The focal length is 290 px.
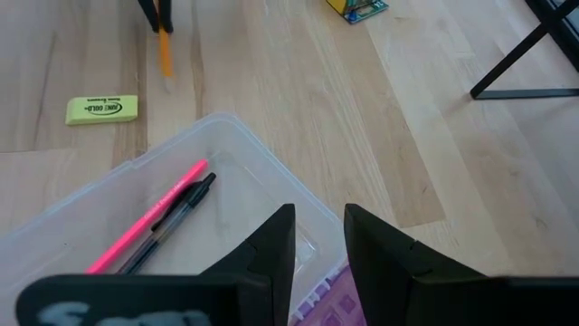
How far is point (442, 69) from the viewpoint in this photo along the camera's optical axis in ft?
1.09

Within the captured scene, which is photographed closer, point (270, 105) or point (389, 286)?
point (389, 286)

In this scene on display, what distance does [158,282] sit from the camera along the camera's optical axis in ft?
0.12

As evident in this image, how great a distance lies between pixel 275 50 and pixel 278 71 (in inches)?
1.05

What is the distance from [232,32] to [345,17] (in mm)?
132

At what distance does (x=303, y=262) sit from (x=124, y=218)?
0.408ft

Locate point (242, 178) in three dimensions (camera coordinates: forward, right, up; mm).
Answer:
(224, -37, -11)

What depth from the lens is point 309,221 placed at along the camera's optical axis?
0.22 m

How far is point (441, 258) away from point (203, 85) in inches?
9.27

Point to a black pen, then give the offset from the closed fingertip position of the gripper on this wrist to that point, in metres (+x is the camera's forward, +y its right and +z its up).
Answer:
(172, 217), offset (0.086, -0.090, -0.017)

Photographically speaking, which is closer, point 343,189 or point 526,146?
point 343,189

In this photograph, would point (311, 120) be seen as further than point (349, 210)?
Yes

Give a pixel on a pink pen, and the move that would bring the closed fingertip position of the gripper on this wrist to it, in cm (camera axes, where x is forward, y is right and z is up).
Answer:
[137, 227], offset (7.9, -10.9, -2.2)

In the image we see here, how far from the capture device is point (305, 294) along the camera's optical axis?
0.20 m

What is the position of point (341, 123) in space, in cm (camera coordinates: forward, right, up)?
(26.9, 4.6, 3.7)

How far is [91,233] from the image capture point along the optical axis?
0.18 m

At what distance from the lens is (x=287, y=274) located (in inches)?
3.01

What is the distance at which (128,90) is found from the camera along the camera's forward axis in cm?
23.6

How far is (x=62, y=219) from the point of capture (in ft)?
0.61
